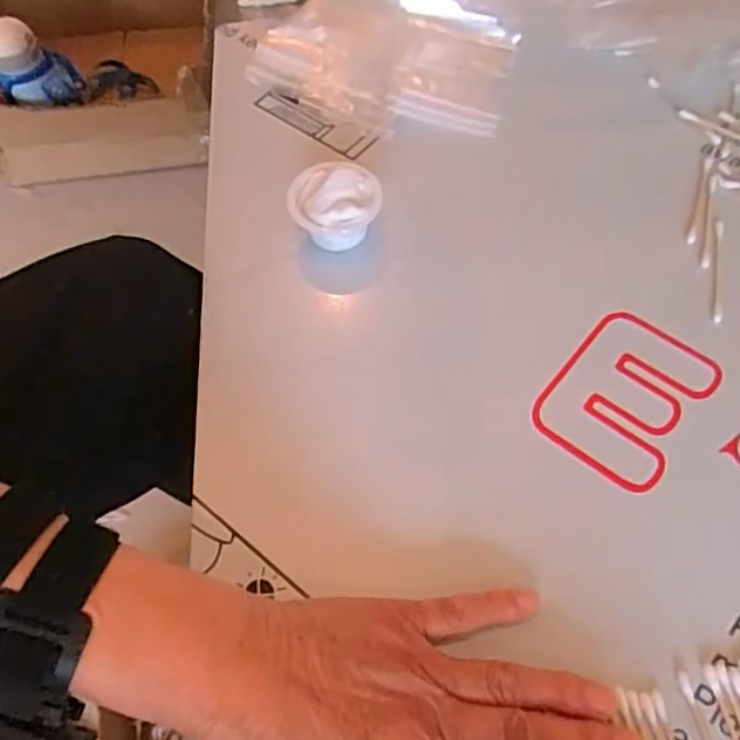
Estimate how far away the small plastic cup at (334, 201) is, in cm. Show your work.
Opposite edges: (286, 203), (382, 203)
Real size: about 5.8 cm
Apparent size = 382 - 286 = 96 px
Focal length: about 690 px
Depth = focal length * real size / apparent size = 690 * 5.8 / 96 = 41.7 cm
